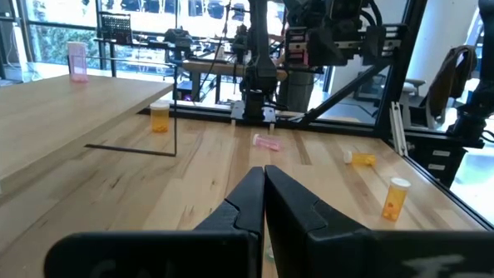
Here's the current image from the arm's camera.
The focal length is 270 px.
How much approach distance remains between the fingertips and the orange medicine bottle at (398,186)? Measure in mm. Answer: 237 mm
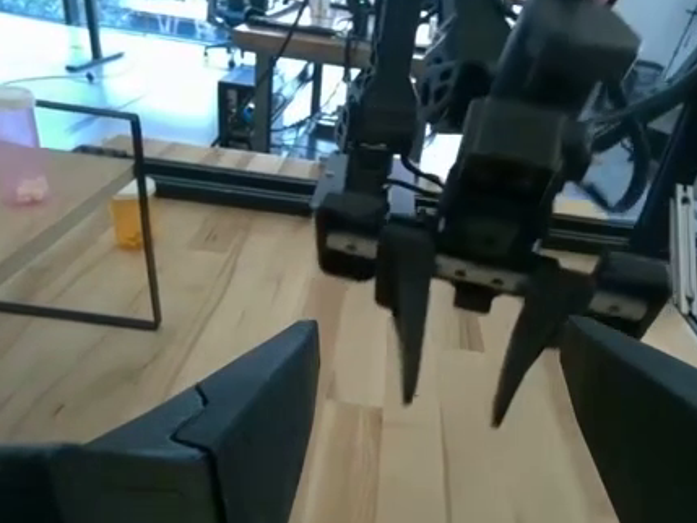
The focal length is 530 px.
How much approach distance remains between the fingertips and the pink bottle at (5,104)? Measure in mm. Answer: 176 mm
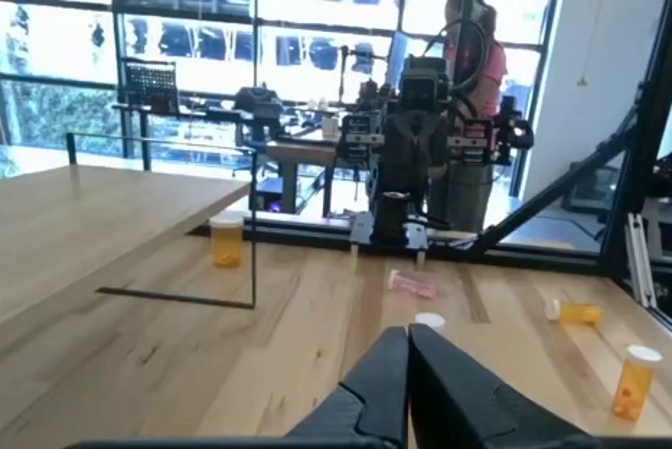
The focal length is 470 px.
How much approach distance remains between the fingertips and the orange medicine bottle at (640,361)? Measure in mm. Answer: 237 mm
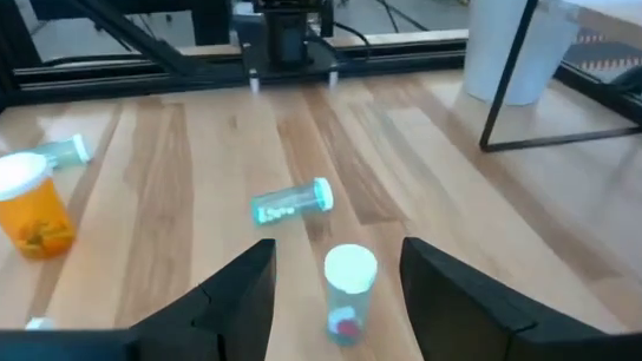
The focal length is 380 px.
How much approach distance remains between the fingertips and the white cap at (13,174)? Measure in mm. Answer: 140 mm
